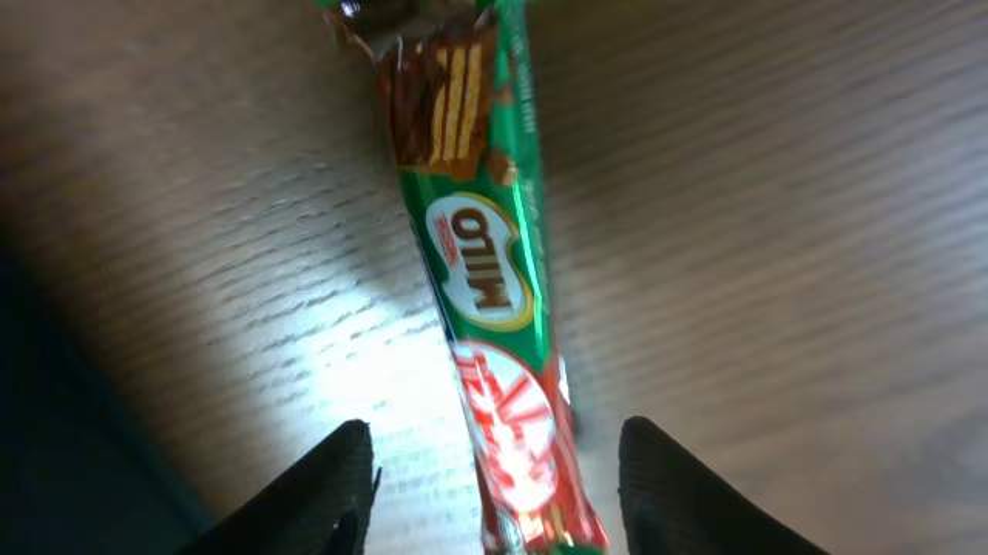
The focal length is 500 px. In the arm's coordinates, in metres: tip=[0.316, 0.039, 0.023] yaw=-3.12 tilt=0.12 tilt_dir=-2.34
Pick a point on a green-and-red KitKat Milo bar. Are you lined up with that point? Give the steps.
Green-and-red KitKat Milo bar: at (443, 45)
Where the gripper would land: (485, 432)
Gap right in the image ≈ -0.006 m
Gap up in the image ≈ 0.072 m
Image right, in the arm's axes = (cos(yaw), sin(yaw)) = (cos(-3.12), sin(-3.12)) = (-1.000, -0.022)
Image up, in the arm's axes = (-sin(yaw), cos(yaw)) = (0.022, -1.000)
Move = gap right × image right + gap up × image up = -0.006 × (-1.000, -0.022) + 0.072 × (0.022, -1.000) = (0.008, -0.072) m
Target = tip + move = (0.316, 0.039) + (0.008, -0.072) = (0.324, -0.033) m
Distance to move = √(0.008² + (-0.072)²) = 0.072 m
Lined up (within 0.02 m)? 0.072 ≥ 0.02, so no
